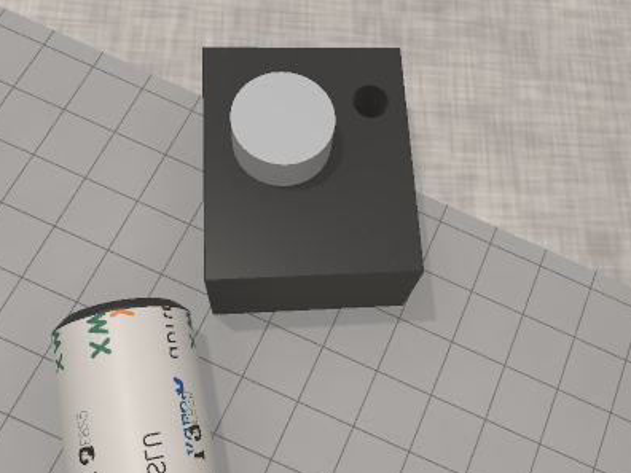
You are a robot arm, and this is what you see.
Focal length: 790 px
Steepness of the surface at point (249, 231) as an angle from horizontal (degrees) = 0
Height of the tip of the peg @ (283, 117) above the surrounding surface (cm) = 2.1
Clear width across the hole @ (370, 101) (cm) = 1.6
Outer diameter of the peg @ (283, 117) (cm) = 4.0
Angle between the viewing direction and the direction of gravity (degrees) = 20
